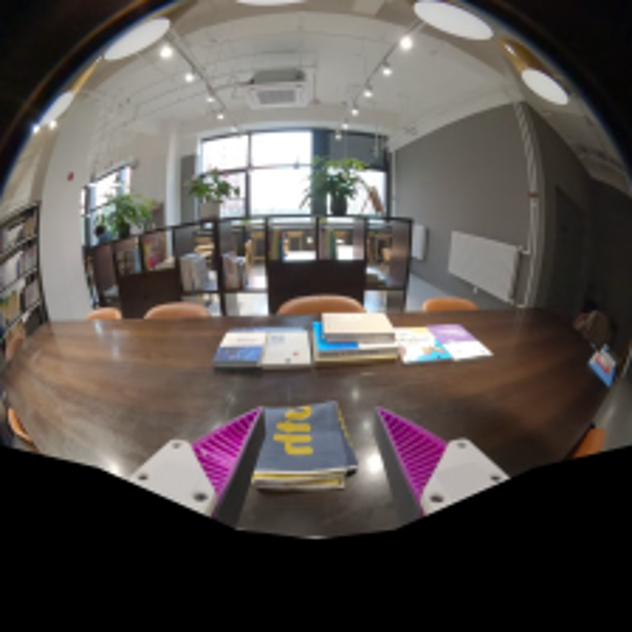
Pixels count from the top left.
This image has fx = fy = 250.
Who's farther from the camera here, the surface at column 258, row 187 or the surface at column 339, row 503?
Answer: the surface at column 258, row 187
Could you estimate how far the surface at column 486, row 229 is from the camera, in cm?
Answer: 255 cm
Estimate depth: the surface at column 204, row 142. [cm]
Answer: 471 cm
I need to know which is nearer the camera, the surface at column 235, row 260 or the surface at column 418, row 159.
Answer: the surface at column 235, row 260
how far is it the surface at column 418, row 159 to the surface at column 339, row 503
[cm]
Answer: 533 cm
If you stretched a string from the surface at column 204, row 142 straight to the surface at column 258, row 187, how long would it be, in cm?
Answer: 212 cm
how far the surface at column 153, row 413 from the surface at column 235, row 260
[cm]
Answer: 148 cm
